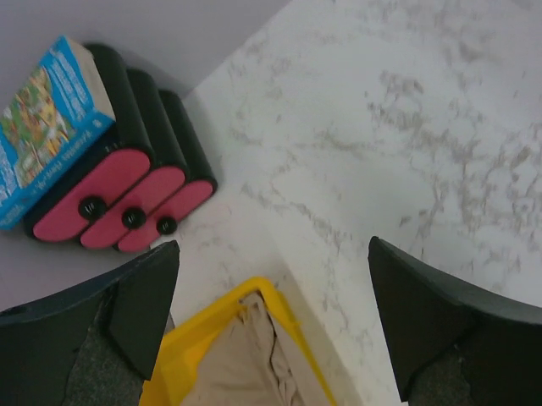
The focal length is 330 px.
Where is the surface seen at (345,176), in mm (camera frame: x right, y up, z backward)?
(86, 35, -412)

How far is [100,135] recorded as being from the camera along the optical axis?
355mm

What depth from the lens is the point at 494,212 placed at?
329 millimetres

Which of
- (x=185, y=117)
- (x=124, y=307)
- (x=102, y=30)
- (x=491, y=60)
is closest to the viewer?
(x=124, y=307)

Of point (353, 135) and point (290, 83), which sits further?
point (290, 83)

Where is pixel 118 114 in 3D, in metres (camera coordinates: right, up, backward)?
(-0.177, 0.102, -0.373)

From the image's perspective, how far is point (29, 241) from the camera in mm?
424

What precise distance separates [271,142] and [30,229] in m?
0.320

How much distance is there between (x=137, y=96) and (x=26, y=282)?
269mm

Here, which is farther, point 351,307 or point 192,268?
point 192,268

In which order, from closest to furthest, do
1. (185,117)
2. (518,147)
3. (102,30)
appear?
(518,147) → (102,30) → (185,117)

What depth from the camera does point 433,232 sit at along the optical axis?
1.151 ft

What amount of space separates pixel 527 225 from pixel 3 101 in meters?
0.645

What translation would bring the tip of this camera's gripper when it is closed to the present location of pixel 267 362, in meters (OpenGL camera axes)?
(-0.007, -0.142, -0.185)

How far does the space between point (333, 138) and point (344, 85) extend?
0.248 ft

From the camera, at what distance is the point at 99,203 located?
0.382 m

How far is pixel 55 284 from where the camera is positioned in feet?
1.374

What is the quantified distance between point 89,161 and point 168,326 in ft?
0.860

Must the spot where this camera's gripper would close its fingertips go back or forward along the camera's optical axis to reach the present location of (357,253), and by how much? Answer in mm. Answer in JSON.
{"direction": "forward", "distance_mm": 233}

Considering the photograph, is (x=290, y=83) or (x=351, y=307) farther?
(x=290, y=83)

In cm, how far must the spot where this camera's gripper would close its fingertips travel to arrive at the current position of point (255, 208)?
31.4

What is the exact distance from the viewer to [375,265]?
140mm

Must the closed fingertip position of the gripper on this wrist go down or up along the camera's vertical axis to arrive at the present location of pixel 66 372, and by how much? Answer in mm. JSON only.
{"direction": "down", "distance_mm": 18}

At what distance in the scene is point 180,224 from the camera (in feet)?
1.701

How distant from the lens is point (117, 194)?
1.314ft

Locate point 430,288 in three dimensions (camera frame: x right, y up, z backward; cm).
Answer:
(4.3, -2.3, -9.1)

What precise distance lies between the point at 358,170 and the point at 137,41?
35.9cm
